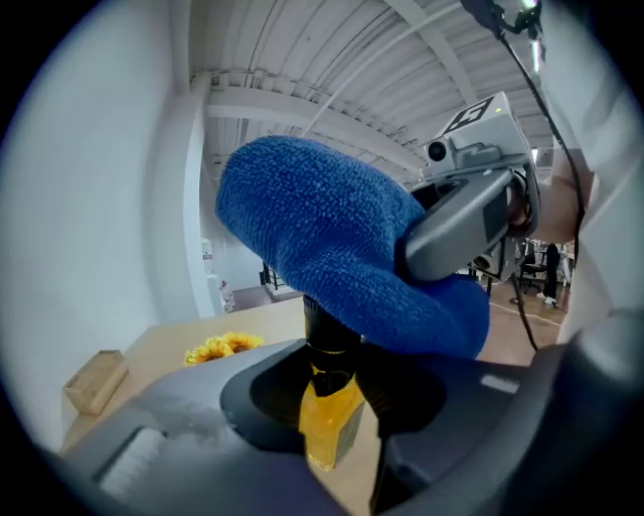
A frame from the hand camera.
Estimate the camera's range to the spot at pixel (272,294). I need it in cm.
About 362.6cm.
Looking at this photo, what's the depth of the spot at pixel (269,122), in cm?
About 170.5cm.
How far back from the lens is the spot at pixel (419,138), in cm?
About 205.3cm.
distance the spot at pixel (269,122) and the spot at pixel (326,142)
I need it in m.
About 1.052m.
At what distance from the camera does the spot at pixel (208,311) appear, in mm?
About 1140mm.
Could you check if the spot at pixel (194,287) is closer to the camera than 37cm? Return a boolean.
False
